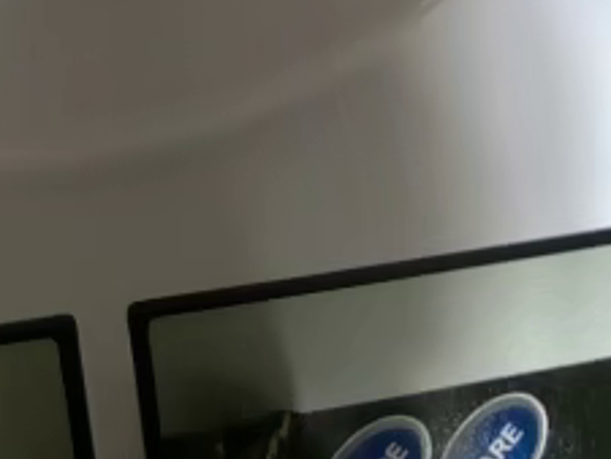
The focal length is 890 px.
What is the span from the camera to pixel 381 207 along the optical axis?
9.8 cm

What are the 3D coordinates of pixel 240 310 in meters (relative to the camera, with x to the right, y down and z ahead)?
(-0.007, 0.009, 0.095)

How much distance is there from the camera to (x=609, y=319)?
106 mm

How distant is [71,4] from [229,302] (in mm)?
35

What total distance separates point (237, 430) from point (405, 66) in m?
0.044

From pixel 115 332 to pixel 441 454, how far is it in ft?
0.131

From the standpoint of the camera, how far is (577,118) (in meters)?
0.102

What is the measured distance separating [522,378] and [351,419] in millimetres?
21

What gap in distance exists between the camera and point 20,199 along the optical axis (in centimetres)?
8.9

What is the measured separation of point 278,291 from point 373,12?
1.26 inches

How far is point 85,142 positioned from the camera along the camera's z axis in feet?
0.295

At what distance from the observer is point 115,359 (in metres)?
0.092

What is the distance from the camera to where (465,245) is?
100mm

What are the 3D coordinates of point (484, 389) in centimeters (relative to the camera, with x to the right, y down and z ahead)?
(2.0, 1.8, 10.3)

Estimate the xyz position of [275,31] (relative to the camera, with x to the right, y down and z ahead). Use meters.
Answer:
(-0.003, -0.021, 0.094)

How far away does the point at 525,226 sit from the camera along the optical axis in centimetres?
10.2

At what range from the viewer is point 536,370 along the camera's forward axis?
10.4cm
